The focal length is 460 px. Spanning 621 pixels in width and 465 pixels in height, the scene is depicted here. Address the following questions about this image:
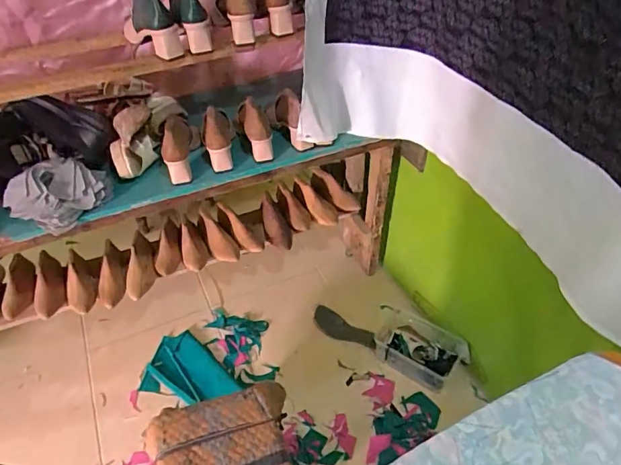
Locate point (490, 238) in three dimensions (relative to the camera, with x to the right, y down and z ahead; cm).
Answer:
(49.4, 1.7, 126.3)

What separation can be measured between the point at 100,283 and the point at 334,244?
854 millimetres

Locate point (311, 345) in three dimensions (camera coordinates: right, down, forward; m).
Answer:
(0.003, 0.363, 1.488)

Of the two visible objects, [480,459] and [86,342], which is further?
[86,342]

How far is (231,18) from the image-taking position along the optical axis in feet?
3.363

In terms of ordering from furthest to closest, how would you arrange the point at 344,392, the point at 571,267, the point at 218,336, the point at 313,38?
the point at 218,336
the point at 344,392
the point at 313,38
the point at 571,267

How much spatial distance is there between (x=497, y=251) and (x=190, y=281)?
3.383ft

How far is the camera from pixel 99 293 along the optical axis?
1338mm

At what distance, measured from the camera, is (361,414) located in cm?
131.2

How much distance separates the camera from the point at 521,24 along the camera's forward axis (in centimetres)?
84.1

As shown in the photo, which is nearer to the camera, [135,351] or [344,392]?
[344,392]

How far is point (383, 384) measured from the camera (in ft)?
4.498

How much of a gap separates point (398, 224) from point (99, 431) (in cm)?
107.6

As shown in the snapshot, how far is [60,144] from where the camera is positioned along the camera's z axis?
107.1 cm

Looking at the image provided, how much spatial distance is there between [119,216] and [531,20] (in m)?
0.925

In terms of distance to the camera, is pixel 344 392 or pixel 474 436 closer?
pixel 474 436

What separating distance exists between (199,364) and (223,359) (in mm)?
77

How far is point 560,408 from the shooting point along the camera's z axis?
0.574m

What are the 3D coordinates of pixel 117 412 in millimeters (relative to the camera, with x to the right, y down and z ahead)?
(-551, 514, 1320)

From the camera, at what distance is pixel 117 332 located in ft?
5.120

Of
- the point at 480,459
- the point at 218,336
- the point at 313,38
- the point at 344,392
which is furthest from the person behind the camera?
the point at 218,336

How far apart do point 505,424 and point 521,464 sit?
46 mm

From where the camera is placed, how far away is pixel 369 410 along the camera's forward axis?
51.91 inches
